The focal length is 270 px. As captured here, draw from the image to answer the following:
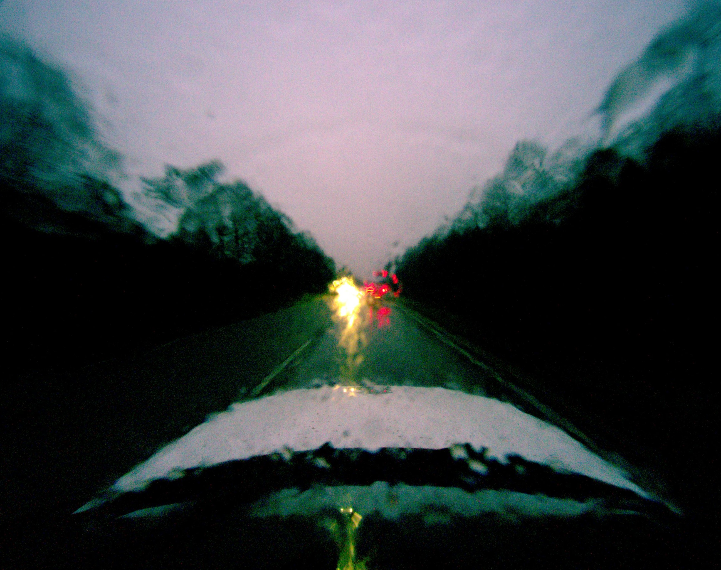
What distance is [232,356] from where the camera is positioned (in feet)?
19.5

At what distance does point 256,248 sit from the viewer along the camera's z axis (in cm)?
2348

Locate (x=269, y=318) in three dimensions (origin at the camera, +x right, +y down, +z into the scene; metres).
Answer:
(-4.49, 1.61, 12.64)

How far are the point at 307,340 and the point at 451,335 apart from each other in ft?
14.3

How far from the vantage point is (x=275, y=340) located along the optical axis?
7.54m

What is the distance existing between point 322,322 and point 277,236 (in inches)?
949

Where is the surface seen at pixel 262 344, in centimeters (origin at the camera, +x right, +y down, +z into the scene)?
(-268, 159, 704)

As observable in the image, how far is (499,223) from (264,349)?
826 inches

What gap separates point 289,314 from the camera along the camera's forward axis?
1445cm

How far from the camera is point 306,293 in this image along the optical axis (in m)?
39.1

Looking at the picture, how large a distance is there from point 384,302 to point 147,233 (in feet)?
53.0

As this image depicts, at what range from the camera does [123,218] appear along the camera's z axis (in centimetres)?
1377

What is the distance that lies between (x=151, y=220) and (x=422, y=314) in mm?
15535

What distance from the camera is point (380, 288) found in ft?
75.6

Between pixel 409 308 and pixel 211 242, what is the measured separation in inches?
543

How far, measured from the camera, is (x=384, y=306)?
74.9ft

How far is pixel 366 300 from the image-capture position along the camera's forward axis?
22943 millimetres

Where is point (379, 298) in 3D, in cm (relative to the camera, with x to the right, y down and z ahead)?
(115, 126, 2281)
